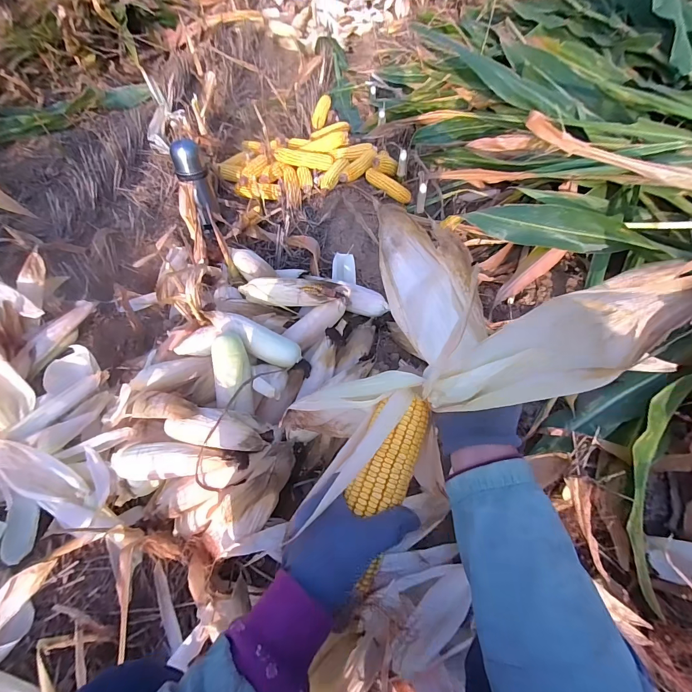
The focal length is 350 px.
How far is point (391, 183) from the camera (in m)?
1.270
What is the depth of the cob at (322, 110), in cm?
160.4
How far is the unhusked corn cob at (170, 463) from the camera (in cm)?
62.4
